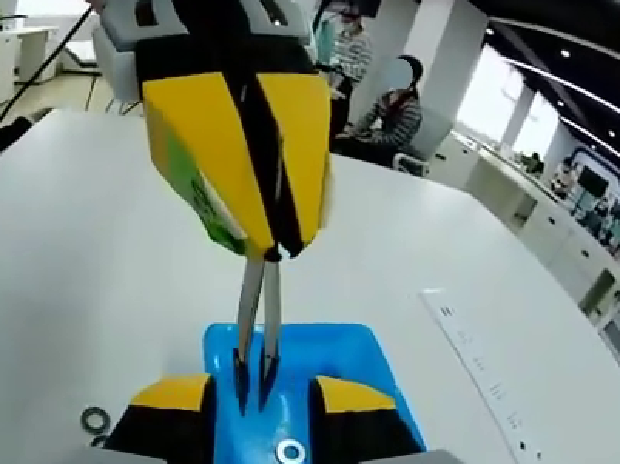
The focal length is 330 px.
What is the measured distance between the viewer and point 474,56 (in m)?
3.536

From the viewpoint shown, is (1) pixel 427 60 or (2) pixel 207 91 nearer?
(2) pixel 207 91

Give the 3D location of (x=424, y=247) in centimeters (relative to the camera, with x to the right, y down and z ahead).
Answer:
(18.9, 2.5, 51.2)

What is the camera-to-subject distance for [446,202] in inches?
30.81

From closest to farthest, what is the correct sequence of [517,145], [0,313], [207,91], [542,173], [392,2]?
[207,91], [0,313], [392,2], [542,173], [517,145]

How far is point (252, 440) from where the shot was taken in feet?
0.576

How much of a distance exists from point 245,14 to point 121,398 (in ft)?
0.720

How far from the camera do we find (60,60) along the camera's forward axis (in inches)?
113.82

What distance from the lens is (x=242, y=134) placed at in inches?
2.73

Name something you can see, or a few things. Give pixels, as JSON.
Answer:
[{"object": "tweezers", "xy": [270, 305]}]

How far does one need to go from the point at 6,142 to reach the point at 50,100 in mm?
2673

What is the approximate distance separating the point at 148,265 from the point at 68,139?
0.315 meters

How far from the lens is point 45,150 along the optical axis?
34.5 cm

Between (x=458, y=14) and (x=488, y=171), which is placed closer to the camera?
(x=488, y=171)

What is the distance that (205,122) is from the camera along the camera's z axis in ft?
0.220

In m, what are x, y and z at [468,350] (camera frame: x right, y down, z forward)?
(0.189, 0.137, 0.333)

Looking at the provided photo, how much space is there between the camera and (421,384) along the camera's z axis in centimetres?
27.0

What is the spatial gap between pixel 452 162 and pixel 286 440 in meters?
3.262
